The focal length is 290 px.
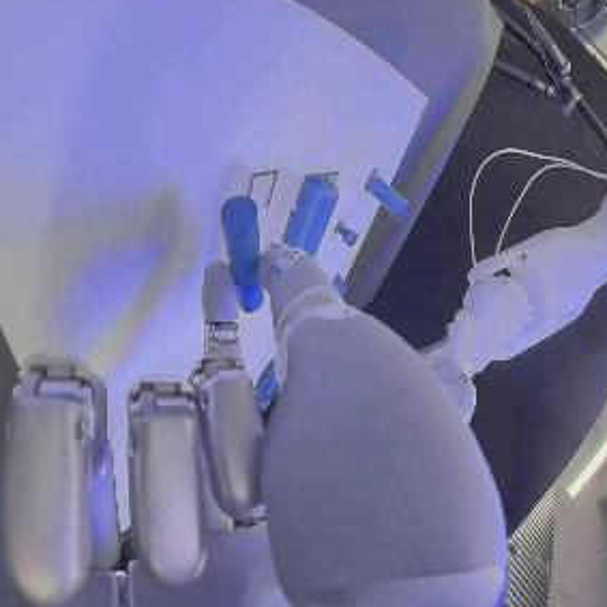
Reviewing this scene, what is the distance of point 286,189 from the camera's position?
0.533 ft

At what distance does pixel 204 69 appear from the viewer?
93 millimetres

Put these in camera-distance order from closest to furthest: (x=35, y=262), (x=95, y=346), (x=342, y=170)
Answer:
(x=35, y=262), (x=95, y=346), (x=342, y=170)

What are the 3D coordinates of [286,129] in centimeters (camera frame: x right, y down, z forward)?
(-0.8, -7.5, 14.8)

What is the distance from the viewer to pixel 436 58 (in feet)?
0.84

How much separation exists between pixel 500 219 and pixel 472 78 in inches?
11.90

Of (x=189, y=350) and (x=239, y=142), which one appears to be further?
(x=189, y=350)

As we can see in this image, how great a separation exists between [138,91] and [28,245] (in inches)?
2.12

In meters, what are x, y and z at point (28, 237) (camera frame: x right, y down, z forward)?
(-0.086, -0.021, 0.066)

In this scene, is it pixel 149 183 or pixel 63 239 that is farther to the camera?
pixel 149 183

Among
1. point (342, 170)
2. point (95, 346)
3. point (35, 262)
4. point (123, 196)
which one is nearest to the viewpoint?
point (35, 262)

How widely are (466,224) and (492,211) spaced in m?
0.07

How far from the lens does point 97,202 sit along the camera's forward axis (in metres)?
0.08

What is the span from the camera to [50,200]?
0.224ft

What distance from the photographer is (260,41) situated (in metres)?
0.10

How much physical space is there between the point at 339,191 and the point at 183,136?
16.0 centimetres

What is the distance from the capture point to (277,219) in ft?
0.55

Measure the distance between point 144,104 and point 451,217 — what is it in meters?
0.75

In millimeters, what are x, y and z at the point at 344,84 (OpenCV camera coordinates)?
(27, -110, 165)

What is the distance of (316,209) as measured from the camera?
0.16 m

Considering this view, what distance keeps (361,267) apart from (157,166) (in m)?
0.41

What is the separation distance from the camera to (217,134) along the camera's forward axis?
0.11m

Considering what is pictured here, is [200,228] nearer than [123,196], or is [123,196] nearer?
[123,196]
